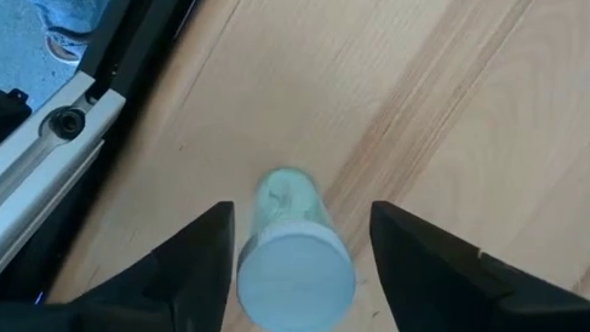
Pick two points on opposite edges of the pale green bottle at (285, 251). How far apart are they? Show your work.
True span ≈ 2.4 cm
Opposite edges: (246, 241), (354, 269)
Apparent span = √((354 - 246)² + (269 - 241)²) = 112 px
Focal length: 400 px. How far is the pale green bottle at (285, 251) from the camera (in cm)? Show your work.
Depth = focal length × true span / apparent span = 400 × 2.4 / 112 = 8.6 cm
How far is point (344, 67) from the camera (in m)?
0.14
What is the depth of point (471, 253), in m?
0.07
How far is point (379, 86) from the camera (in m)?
0.14
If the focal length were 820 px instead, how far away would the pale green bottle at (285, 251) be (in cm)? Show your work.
Depth = focal length × true span / apparent span = 820 × 2.4 / 112 = 17.6 cm
